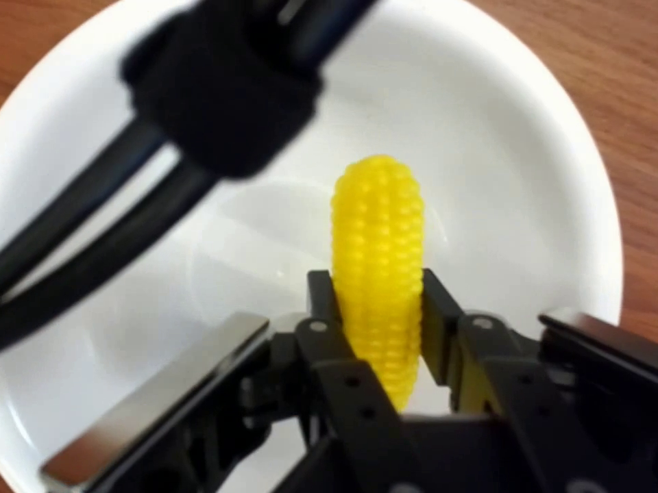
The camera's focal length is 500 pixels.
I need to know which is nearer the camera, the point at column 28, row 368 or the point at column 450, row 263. the point at column 28, row 368
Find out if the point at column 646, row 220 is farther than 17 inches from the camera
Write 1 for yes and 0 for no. 0
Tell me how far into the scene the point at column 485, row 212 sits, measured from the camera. 7.5 inches
